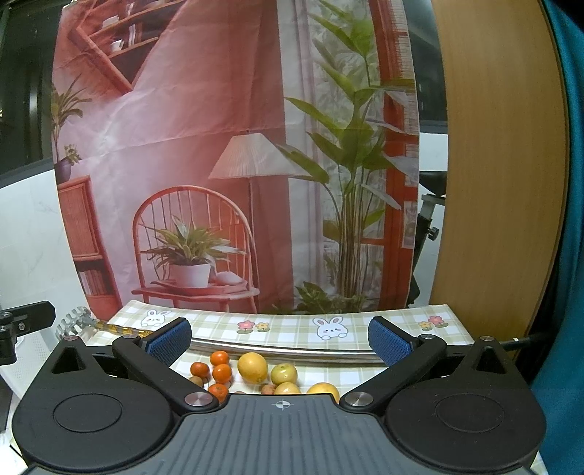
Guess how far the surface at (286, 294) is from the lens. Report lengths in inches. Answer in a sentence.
The distance from the camera to the surface at (286, 294) is 36.1 inches.
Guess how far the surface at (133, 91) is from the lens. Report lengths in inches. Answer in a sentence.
The distance from the camera to the surface at (133, 91) is 25.6 inches.
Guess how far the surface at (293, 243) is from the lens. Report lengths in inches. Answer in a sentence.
The distance from the camera to the surface at (293, 243) is 33.3 inches.
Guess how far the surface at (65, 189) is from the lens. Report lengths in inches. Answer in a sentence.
The distance from the camera to the surface at (65, 189) is 30.5 inches.
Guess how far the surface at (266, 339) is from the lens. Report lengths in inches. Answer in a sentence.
The distance from the camera to the surface at (266, 339) is 24.5 inches.
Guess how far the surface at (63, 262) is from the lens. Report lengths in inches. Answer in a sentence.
The distance from the camera to the surface at (63, 262) is 38.2 inches.
